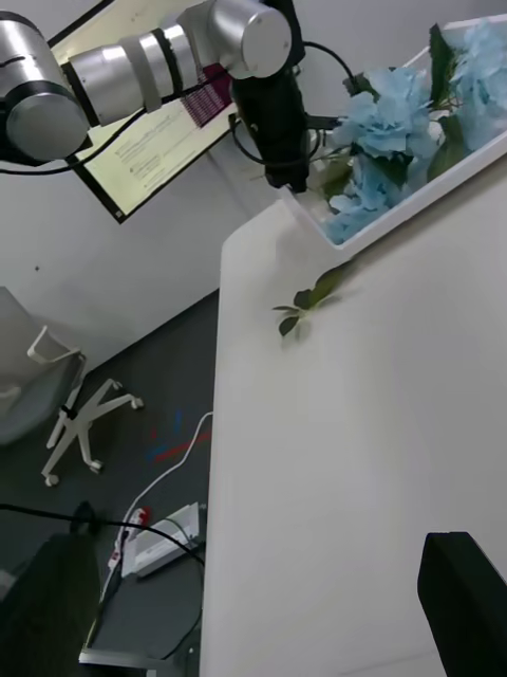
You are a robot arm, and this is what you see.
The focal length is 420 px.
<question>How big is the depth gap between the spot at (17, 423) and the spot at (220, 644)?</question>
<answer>178 centimetres</answer>
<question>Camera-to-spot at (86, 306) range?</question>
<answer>273 centimetres</answer>
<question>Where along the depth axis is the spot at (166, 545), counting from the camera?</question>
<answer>139 centimetres</answer>
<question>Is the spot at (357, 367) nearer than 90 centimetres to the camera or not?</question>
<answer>Yes</answer>
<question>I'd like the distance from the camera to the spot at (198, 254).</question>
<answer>252 centimetres</answer>
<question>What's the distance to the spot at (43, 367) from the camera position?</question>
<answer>224 centimetres</answer>
